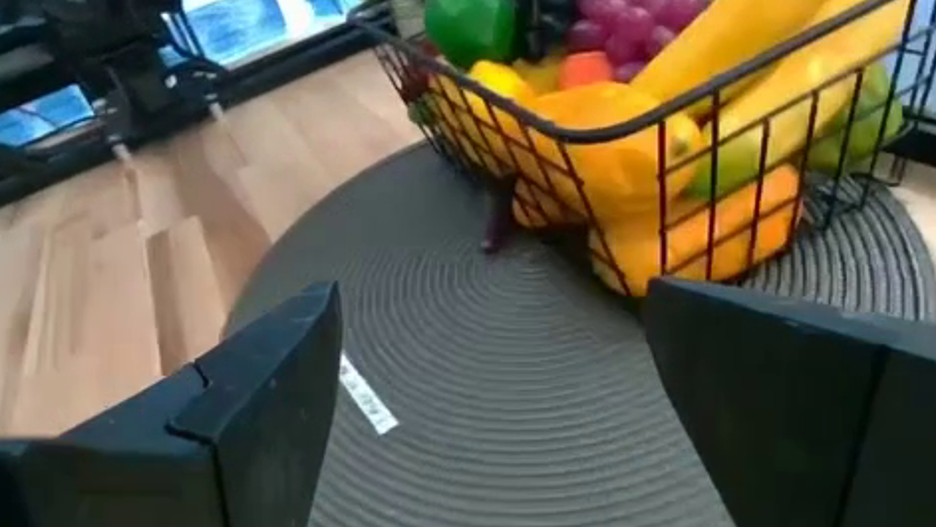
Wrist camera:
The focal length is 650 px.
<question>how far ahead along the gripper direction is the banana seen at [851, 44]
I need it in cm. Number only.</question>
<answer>18</answer>
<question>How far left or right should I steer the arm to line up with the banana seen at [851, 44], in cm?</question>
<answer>right by 16</answer>
